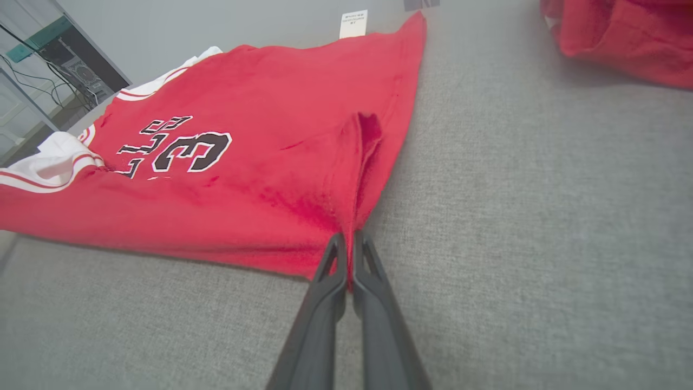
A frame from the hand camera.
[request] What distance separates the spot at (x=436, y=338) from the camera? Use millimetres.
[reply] 95 millimetres
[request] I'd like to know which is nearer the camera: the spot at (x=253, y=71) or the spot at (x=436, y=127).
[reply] The spot at (x=436, y=127)
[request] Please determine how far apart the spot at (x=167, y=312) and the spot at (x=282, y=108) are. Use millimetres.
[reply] 151 millimetres
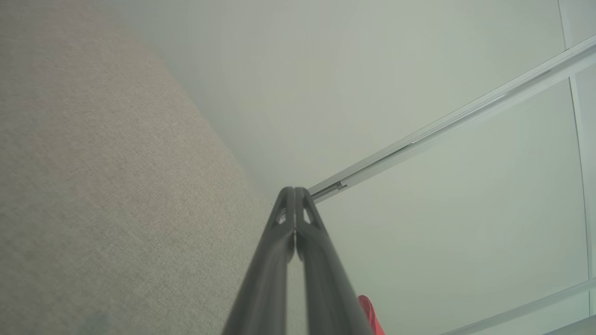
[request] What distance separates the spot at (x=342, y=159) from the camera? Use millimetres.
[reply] 722 millimetres
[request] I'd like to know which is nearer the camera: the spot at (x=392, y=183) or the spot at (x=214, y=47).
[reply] The spot at (x=214, y=47)
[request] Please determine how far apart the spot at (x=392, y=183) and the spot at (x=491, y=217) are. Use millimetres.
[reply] 362 millimetres
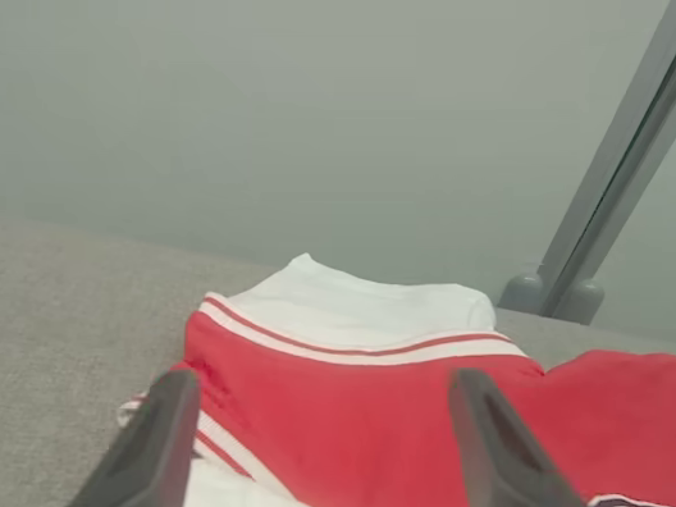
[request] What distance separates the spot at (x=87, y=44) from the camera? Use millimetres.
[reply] 526 millimetres
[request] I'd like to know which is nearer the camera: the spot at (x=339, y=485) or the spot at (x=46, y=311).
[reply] The spot at (x=339, y=485)
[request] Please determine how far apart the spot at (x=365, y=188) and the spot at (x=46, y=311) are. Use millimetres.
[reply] 377 millimetres
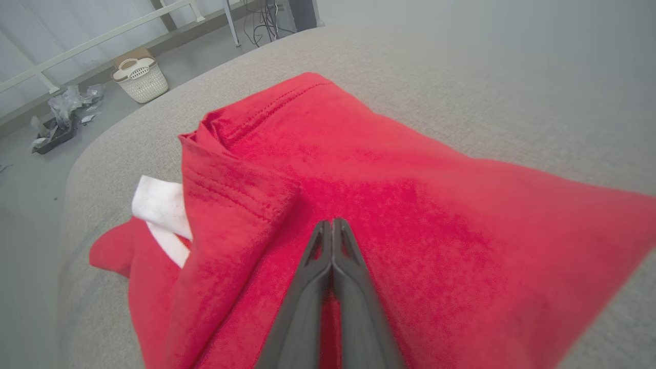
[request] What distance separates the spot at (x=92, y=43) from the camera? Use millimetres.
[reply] 1319 millimetres
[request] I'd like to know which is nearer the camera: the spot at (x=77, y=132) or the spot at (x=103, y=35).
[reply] The spot at (x=77, y=132)
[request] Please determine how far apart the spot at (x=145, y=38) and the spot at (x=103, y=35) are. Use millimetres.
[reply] 201 millimetres
